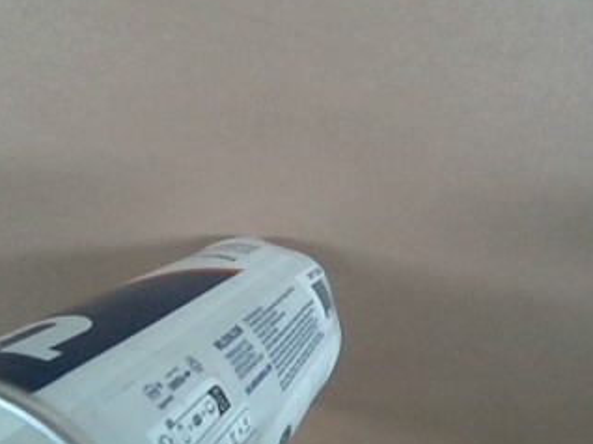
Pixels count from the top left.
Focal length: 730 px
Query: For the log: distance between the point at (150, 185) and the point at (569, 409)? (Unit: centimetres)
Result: 22.0 cm
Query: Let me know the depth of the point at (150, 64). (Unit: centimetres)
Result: 31.0 cm
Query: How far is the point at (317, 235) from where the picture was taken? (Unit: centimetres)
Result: 32.2 cm
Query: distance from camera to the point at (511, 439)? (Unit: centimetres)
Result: 33.9 cm
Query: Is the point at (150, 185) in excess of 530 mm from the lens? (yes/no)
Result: no
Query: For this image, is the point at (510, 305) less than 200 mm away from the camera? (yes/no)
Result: no
